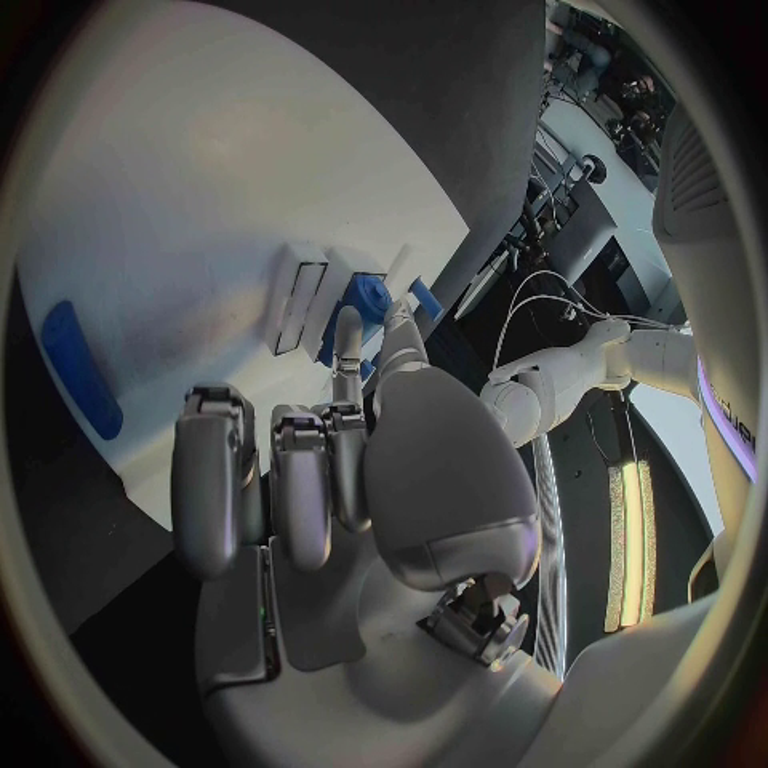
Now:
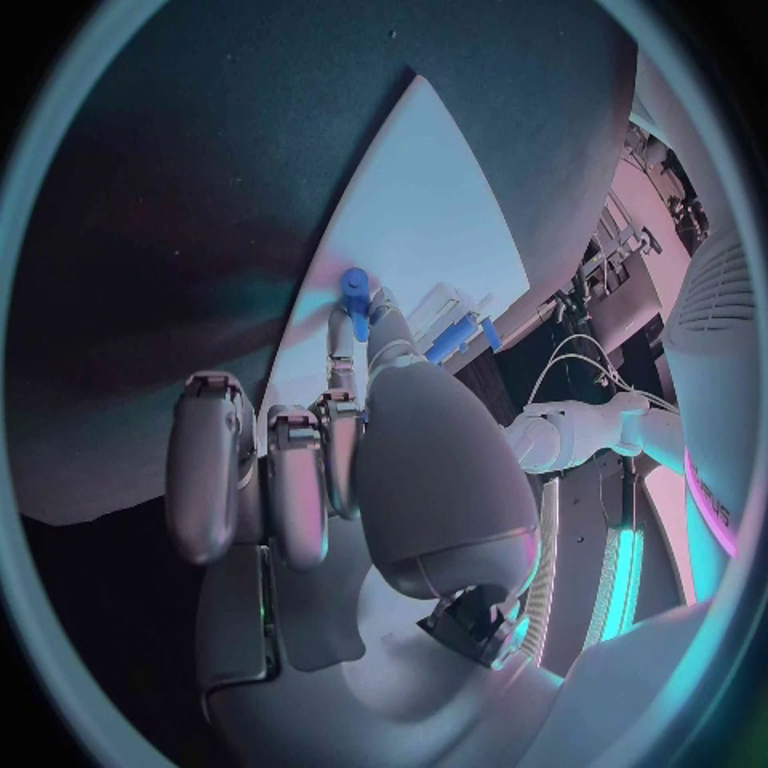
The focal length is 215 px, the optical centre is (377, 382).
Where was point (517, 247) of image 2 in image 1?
[421, 163]
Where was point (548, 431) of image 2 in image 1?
[522, 395]
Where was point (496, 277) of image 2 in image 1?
[405, 220]
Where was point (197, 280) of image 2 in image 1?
moved
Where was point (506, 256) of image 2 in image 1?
[406, 181]
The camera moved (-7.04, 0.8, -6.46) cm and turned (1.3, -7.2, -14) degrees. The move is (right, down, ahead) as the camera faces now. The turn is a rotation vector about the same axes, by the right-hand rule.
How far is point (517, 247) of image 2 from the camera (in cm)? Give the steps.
Same point in image 1: (421, 163)
Lens distortion: too large to triangulate
Estimated depth ≈ 17.2 cm
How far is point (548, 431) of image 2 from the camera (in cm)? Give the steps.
Same point in image 1: (522, 395)
Lens distortion: too large to triangulate
Estimated depth ≈ 30.6 cm
